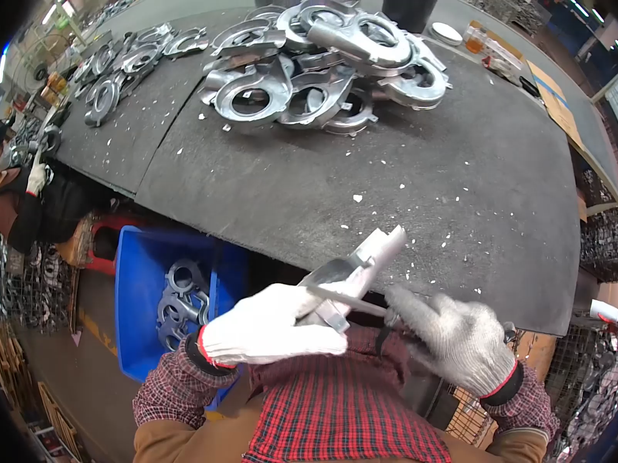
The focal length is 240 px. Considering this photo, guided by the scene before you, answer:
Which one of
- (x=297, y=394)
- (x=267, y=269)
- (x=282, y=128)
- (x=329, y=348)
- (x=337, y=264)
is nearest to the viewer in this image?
(x=329, y=348)

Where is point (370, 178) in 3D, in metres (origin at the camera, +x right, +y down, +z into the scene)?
(0.113, -0.098, 0.426)

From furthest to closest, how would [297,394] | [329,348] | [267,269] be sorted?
[267,269] > [297,394] > [329,348]

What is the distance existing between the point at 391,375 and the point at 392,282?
9.37 inches

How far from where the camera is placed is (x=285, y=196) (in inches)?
16.71

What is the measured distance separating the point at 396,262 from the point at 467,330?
0.707 ft

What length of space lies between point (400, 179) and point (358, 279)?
0.28 m

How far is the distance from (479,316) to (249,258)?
61.7 cm

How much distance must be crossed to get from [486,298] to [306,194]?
42.1cm

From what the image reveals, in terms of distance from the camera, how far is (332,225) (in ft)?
1.35

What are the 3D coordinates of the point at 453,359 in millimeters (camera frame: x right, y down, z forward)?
(143, 130, 180)

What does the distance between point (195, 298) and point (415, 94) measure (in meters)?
0.94

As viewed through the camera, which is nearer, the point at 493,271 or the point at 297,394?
the point at 297,394

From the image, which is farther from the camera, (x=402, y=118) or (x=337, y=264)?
(x=402, y=118)

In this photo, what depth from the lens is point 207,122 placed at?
47.1 cm

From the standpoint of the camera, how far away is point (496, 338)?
17.8 centimetres

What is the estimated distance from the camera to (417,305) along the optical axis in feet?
0.67

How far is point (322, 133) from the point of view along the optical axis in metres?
0.45

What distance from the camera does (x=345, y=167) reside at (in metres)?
0.43

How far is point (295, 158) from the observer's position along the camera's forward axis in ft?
1.44

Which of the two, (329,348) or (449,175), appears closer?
(329,348)

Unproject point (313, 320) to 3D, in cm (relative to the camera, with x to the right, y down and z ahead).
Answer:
(0.4, 8.6, 22.1)

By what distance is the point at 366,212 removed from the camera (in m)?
0.41
